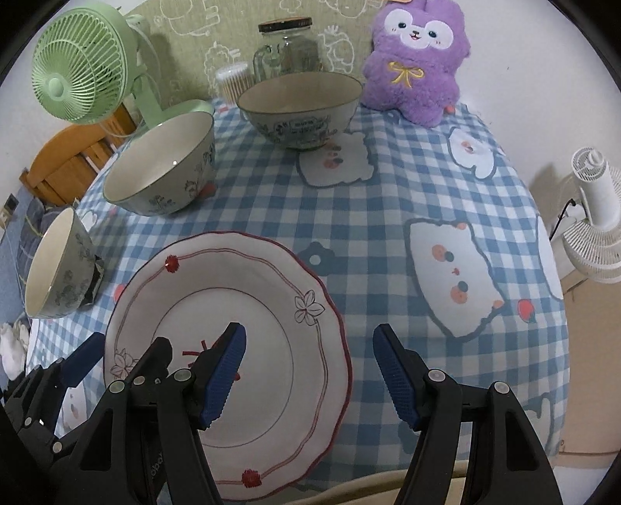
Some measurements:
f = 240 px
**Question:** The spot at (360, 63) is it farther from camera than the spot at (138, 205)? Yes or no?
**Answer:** yes

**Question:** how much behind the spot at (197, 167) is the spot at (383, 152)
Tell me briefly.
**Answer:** Just about 5.1 centimetres.

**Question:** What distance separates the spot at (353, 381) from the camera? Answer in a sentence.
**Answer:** I'd say 13.8 centimetres.

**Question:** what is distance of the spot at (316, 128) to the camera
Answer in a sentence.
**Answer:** I'd say 18.3 centimetres.

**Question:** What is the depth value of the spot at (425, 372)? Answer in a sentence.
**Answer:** The spot at (425, 372) sits about 7.3 centimetres away.

